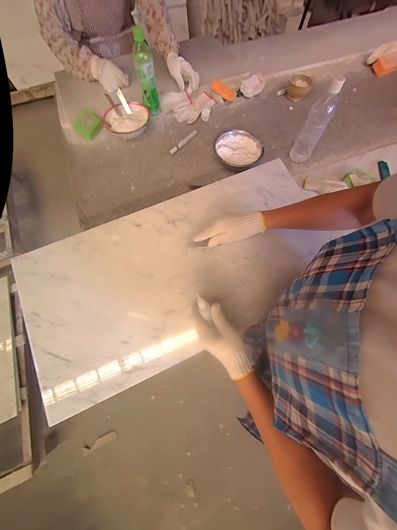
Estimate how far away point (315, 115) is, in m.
0.48
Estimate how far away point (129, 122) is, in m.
0.61
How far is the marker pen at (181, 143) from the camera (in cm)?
62.9
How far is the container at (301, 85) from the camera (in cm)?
68.9
